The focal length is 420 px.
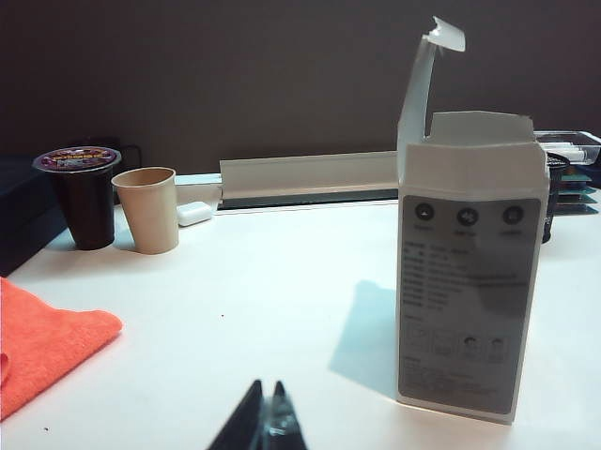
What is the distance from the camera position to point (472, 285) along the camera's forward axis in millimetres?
252

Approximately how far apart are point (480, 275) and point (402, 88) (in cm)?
55.3

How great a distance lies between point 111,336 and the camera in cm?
37.8

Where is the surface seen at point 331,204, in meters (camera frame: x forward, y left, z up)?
(0.670, -0.035, 0.034)

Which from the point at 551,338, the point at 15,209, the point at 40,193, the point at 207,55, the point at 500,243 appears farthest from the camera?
the point at 207,55

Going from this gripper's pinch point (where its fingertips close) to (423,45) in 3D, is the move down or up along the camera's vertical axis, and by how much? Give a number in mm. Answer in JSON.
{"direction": "up", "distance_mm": 128}

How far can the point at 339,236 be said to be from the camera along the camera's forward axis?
1.853 feet

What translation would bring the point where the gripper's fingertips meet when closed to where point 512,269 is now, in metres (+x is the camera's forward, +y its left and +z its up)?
(0.147, -0.124, 0.013)

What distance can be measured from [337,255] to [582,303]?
25.4 centimetres

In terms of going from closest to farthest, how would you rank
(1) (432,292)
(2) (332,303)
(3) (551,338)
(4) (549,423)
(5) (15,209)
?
(1) (432,292) → (4) (549,423) → (3) (551,338) → (2) (332,303) → (5) (15,209)

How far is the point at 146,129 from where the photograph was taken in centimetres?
72.6

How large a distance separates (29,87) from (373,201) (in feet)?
1.893

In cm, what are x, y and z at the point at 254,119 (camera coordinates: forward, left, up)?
(73.3, 9.2, 18.4)

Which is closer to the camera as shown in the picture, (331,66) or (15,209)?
(15,209)

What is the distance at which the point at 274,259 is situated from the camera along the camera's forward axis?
1.685 feet

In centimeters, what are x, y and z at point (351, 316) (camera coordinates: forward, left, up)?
(40.5, -4.1, -8.6)

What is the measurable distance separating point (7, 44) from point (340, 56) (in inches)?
20.30

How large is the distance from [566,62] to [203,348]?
29.61 inches

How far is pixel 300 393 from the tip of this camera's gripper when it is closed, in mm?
243

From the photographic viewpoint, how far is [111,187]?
53.6 cm

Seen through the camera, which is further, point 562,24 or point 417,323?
point 562,24

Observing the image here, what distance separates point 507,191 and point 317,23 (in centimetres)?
55.0

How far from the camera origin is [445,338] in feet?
0.894

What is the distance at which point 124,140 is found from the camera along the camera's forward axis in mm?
730

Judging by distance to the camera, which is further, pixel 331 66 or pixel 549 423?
pixel 331 66

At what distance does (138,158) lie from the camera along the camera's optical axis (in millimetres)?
734

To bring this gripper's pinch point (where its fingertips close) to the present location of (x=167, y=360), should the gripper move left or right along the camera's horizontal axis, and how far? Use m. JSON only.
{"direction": "left", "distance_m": 0.109}
